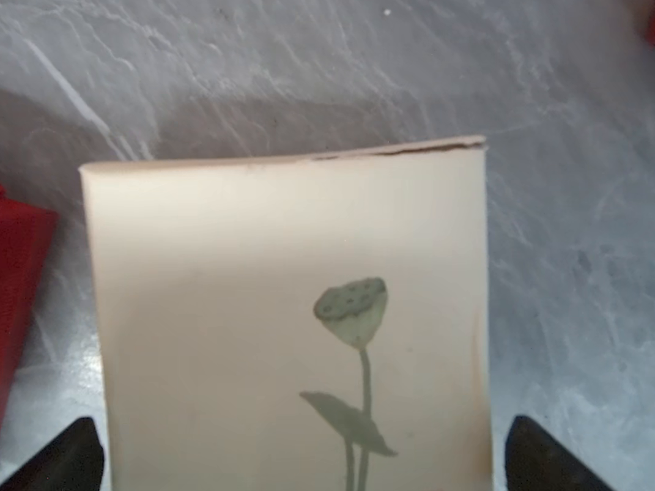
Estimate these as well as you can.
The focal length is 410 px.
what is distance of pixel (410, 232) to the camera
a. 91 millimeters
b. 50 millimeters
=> a. 91 millimeters
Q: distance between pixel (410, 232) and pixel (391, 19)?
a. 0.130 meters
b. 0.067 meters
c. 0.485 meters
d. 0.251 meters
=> b. 0.067 meters
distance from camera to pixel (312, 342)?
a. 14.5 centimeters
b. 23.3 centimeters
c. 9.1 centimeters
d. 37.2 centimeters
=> c. 9.1 centimeters
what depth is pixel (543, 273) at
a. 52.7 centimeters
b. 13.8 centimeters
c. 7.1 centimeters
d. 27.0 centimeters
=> b. 13.8 centimeters
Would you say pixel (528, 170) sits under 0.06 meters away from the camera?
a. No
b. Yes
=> a. No
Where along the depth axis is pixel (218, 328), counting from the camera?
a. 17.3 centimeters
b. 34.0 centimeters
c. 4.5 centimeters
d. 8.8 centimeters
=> d. 8.8 centimeters
